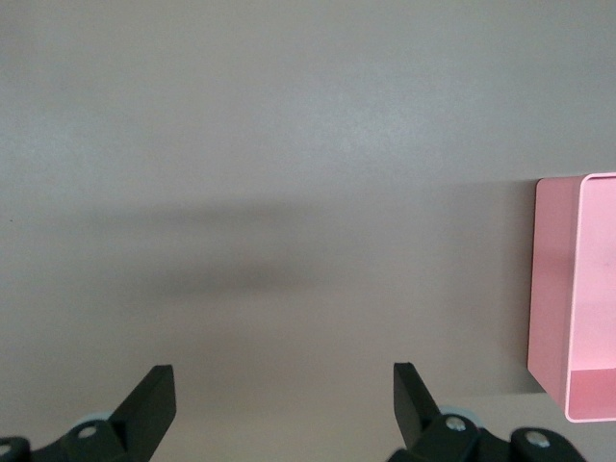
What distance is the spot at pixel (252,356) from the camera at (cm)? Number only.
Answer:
56.3
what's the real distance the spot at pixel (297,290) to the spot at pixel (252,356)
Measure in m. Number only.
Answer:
0.126
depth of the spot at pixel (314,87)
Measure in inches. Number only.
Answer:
19.4
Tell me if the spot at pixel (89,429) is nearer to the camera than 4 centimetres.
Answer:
No
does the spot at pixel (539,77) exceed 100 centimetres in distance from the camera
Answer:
No
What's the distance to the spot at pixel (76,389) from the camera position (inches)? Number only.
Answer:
22.5
